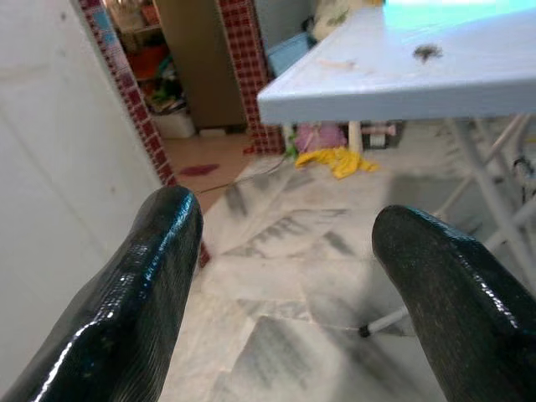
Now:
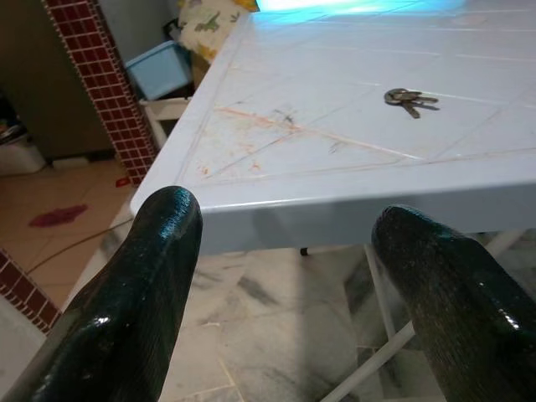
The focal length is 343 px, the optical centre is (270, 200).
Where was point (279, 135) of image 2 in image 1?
[343, 70]
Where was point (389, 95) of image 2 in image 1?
[421, 49]
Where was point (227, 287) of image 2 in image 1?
[315, 236]
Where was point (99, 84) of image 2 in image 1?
[245, 68]
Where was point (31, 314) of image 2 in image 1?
hidden
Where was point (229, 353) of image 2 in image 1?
[305, 280]
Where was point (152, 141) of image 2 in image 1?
hidden
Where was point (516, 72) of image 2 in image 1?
[525, 35]
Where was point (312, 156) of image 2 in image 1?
[356, 76]
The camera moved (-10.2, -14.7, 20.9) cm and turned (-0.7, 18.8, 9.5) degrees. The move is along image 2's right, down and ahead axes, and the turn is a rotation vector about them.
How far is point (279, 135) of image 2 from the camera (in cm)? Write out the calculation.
In image 1: (343, 70)
Lens distortion: small
With the camera's turn undone = (343, 70) rotated by (0.7, -18.8, -9.5) degrees = (207, 65)
Disparity in x = 207 − 279 = -72 px
Pixels from centre = 207 − 270 = -63 px
Depth = (focal length × move right − pixels from centre × move ahead) / disparity = (343 × (-10.2) − (-63) × 20.9) / (-72) = (-3498.6 − (-1316.7)) / (-72) = -2181.9 / (-72) = 30.3 cm
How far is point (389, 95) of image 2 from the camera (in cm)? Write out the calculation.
In image 1: (421, 49)
Lens distortion: small
With the camera's turn undone = (421, 49) rotated by (0.7, -18.8, -9.5) degrees = (276, 43)
Disparity in x = 276 − 389 = -113 px
Pixels from centre = 276 − 270 = 6 px
Depth = (focal length × move right − pixels from centre × move ahead) / disparity = (343 × (-10.2) − 6 × 20.9) / (-113) = (-3498.6 − 125.4) / (-113) = -3624 / (-113) = 32.1 cm
